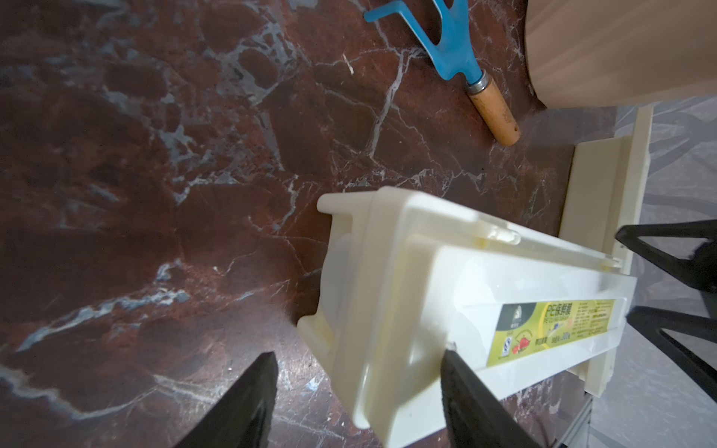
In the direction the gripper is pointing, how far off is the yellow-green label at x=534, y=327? Roughly 3.9cm ahead of the tips.
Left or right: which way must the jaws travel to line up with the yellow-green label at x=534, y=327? From what I can see, right.
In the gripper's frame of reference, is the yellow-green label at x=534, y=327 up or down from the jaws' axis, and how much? It's 2.5cm down in the gripper's frame.
